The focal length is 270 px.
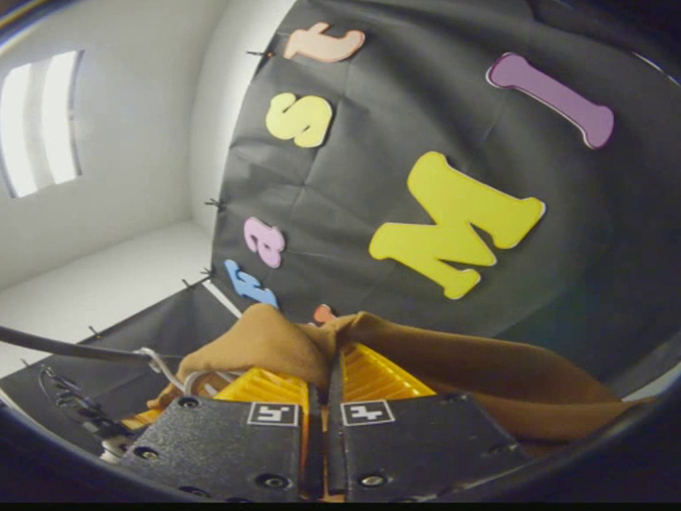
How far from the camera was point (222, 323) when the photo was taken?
3.498ft

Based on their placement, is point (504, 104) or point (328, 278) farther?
point (328, 278)

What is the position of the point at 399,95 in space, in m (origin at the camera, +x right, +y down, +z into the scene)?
(0.123, -0.349, 0.413)

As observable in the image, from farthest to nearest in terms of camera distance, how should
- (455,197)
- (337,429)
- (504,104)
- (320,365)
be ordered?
(455,197)
(504,104)
(320,365)
(337,429)

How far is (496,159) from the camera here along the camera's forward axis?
0.38 m

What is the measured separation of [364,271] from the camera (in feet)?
2.29

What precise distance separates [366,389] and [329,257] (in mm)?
652

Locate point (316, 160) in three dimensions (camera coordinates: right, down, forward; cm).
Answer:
(-5.5, -26.3, 61.4)

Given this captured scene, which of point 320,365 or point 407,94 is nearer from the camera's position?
point 320,365

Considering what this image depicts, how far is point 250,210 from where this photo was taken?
2.731 ft

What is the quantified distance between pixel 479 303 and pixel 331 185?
48.0cm

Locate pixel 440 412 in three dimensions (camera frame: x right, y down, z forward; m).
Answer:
(0.033, 0.056, 0.065)

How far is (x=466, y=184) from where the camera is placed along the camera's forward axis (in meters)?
0.44

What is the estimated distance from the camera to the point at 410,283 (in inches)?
25.16

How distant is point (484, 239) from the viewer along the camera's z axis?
47.8 centimetres

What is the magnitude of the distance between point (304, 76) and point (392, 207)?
1.435 ft

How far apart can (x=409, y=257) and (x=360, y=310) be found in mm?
252

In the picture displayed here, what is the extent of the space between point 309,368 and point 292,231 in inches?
26.85

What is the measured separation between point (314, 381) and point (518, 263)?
1.736 ft

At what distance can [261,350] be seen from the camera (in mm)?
114

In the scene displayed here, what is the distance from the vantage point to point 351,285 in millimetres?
734

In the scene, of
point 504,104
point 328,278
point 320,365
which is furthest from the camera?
point 328,278

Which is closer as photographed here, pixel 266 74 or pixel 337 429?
pixel 337 429
